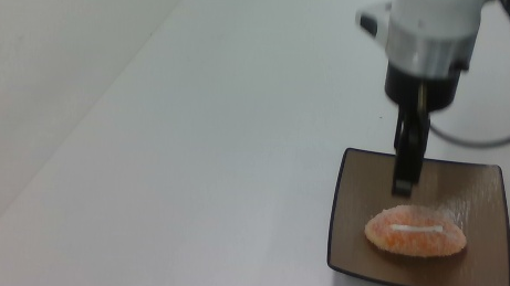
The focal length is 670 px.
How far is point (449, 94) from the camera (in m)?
0.700
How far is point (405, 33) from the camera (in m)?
0.658
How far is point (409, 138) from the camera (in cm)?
69.9
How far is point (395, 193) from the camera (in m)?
0.756
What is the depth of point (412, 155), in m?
0.700
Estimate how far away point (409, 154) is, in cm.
70.0
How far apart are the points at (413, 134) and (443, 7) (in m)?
0.153
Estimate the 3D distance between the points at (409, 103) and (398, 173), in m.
0.077
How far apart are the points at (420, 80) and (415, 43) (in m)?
0.066
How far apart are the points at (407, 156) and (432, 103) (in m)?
0.061
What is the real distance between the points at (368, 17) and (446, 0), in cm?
11.6
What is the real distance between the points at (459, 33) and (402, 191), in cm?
20.6
